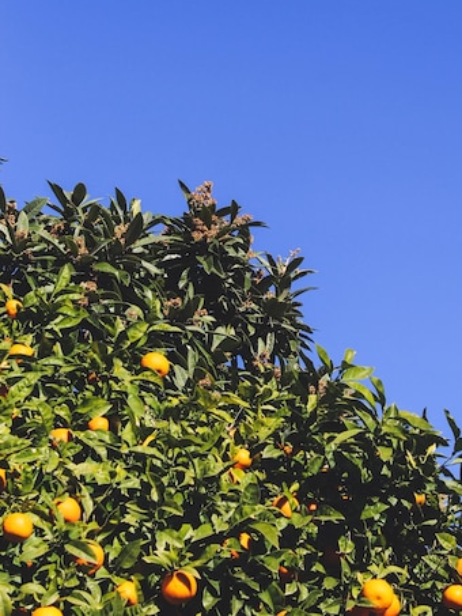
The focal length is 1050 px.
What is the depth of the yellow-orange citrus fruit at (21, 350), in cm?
478.1
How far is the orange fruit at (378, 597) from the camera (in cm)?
457.0
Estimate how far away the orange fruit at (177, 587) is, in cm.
426.2
